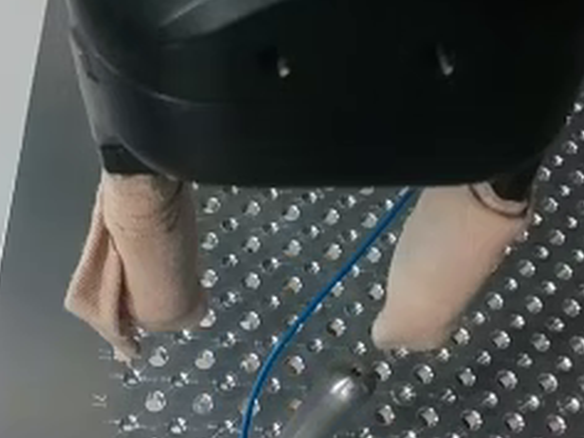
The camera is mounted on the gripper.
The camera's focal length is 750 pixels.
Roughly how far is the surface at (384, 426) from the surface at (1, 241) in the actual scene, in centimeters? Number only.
19.1
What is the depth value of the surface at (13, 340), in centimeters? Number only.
31.2
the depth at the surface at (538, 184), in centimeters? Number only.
41.6
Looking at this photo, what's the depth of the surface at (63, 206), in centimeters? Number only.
35.1
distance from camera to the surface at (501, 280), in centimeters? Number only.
37.7
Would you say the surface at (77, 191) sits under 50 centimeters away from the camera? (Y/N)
Y
